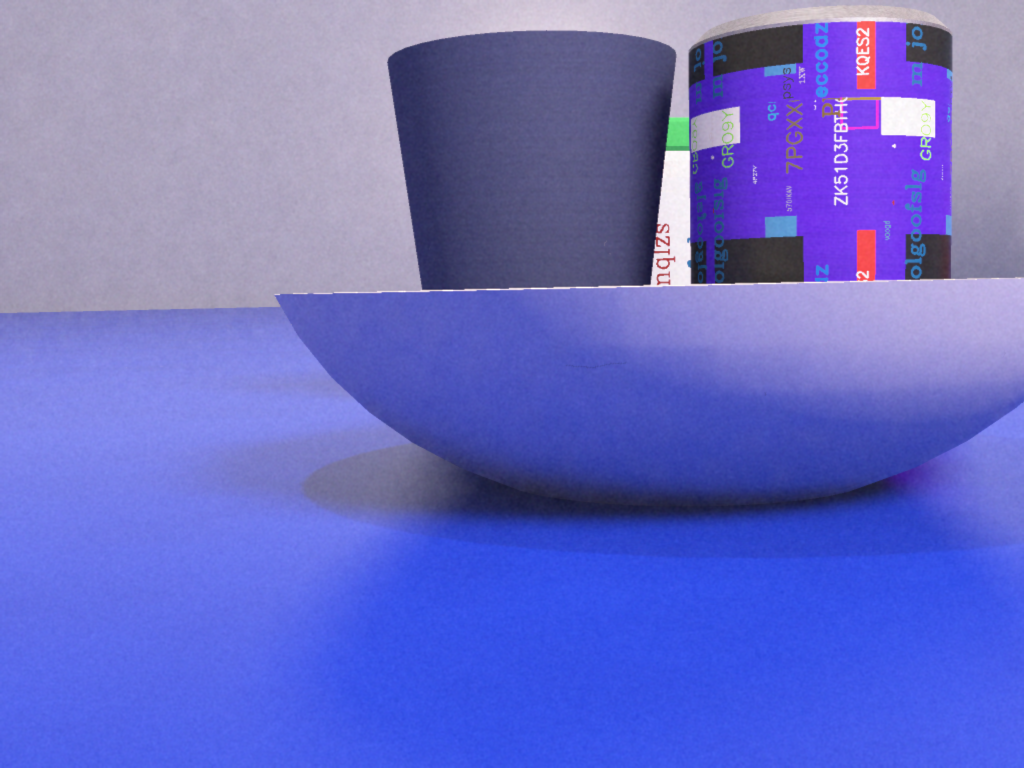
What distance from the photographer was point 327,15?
325.7cm

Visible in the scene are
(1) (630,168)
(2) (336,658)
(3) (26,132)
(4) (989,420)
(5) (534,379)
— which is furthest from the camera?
(3) (26,132)

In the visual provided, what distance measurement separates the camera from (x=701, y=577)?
0.514ft

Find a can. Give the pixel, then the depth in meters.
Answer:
(821, 147), 0.318 meters

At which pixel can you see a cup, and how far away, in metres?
[533,156], 0.347 metres

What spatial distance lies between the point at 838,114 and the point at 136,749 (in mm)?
265

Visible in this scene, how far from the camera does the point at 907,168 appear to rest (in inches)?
12.63

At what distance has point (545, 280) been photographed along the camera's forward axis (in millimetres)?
355

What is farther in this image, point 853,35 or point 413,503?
point 853,35

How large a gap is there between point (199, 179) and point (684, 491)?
3.245m

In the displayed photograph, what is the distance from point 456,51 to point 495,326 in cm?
19.5

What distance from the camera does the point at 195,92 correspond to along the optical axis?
3251 mm

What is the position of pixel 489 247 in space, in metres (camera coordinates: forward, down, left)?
(0.355, -0.040, 0.007)

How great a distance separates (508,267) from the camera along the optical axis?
0.355 meters

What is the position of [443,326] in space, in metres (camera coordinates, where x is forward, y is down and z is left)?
(0.177, -0.008, 0.010)

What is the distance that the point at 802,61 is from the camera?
31.7 cm

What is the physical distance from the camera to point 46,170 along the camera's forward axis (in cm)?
324.3

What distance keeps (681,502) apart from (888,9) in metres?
0.179

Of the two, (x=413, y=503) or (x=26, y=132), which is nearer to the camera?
(x=413, y=503)
